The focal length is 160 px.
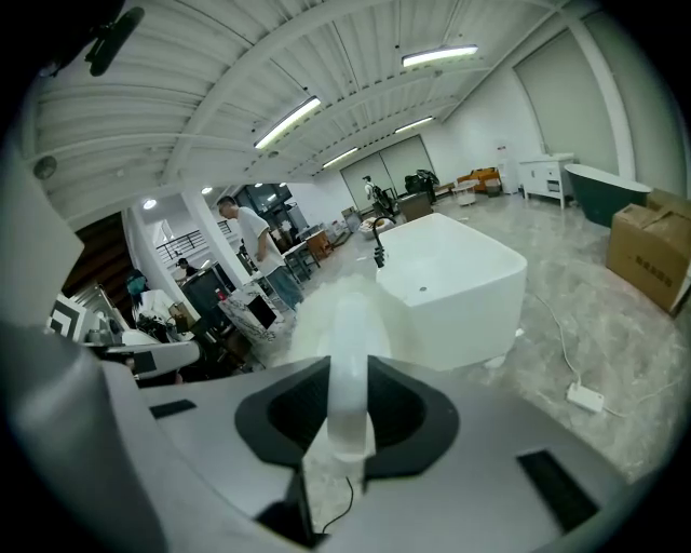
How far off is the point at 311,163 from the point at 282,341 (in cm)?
545.8

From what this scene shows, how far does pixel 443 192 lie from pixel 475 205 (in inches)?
99.67

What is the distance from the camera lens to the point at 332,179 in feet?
20.320

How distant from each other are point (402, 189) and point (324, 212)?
11.072 ft

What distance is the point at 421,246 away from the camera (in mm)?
1797

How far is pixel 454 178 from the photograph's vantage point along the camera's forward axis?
4.662m

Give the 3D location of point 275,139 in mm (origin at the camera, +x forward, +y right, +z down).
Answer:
(2474, -1442, -2702)

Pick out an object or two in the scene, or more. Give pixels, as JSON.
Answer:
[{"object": "pale handle", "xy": [349, 378]}]

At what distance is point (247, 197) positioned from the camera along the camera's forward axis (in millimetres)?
7105

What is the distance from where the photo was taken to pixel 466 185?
11.586 feet

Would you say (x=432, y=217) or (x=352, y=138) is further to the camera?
(x=352, y=138)

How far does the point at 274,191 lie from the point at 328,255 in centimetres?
472.8

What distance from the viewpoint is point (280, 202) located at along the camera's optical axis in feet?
22.671

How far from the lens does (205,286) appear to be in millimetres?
2039

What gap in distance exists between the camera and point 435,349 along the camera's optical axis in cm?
75.6

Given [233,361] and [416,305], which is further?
[233,361]

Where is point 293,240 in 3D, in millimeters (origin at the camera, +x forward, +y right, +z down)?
(7241, -2612, -1731)
